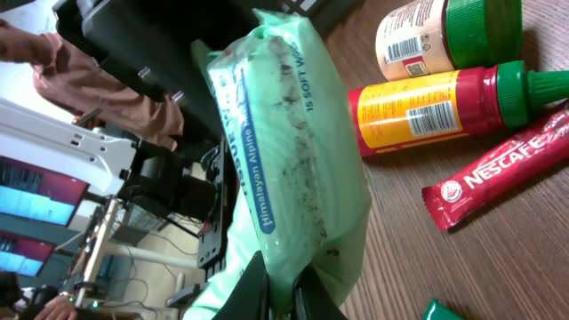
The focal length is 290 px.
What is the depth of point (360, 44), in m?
0.365
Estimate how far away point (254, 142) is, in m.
0.074
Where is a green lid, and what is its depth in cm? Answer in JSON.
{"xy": [483, 20], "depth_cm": 17.5}
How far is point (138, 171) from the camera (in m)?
0.379
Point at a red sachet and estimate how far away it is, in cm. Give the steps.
Position in the image: (536, 148)
Edge pixels: (492, 148), (515, 185)
Apparent size = sqrt((515 - 492)^2 + (185 - 148)^2) = 44 px
Real size ≈ 2.6 cm
Depth = focal length * real size / apparent size = 290 * 2.6 / 44 = 17.1 cm
